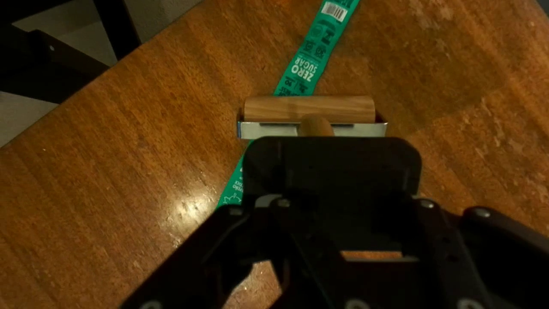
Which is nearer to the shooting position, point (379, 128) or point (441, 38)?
point (379, 128)

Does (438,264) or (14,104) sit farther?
(14,104)

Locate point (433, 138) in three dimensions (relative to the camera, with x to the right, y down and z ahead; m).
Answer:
(0.157, -0.018, 0.316)

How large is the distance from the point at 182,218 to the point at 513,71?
362mm

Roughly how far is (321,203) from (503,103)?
0.282 metres

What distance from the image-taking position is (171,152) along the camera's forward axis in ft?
1.022

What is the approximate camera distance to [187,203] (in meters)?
0.312

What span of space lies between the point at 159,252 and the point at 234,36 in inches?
8.91

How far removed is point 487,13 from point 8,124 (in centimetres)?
133.6

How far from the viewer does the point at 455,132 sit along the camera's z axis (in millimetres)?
316

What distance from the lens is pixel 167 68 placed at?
311mm

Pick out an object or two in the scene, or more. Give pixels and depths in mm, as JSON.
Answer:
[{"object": "roller", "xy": [309, 109], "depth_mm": 249}, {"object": "green packet", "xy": [307, 65], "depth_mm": 305}]

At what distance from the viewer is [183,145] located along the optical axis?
312 millimetres

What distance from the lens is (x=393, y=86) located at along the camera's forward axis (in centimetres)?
31.5

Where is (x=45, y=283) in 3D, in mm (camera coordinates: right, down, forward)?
(-227, 125, 310)

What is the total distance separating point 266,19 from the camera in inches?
12.30

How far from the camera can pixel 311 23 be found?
313 mm

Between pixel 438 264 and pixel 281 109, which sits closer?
pixel 438 264
